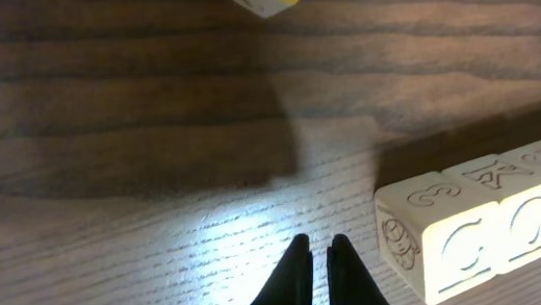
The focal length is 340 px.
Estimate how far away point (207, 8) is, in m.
0.095
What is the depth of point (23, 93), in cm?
8.4
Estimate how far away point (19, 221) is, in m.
0.090
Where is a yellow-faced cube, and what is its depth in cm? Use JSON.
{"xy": [436, 220], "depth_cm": 10.2}
